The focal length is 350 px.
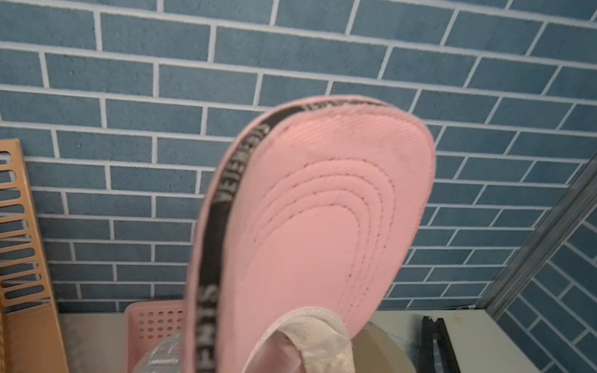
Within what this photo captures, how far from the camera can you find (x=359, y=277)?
15.2 cm

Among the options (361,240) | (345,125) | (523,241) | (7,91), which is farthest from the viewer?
(523,241)

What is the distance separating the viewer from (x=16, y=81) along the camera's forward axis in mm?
346

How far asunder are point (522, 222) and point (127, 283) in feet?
2.27

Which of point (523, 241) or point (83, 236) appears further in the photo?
point (523, 241)

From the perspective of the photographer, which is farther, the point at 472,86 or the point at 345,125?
the point at 472,86

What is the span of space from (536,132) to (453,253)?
21.2cm

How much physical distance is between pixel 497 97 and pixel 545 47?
0.06 metres

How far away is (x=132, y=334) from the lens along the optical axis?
1.430 ft

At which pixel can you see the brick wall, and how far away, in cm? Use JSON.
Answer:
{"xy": [207, 26], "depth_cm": 39.9}

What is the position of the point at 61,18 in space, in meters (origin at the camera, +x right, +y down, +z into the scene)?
(-0.244, -0.164, 0.341)

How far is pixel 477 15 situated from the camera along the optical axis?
508 millimetres

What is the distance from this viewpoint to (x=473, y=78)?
0.55 m

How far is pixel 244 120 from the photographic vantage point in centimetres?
46.3

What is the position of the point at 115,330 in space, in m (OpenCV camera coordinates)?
(-0.291, 0.214, 0.484)

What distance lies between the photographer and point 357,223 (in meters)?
0.13

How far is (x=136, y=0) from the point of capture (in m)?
0.36

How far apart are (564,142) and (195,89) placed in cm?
55.6
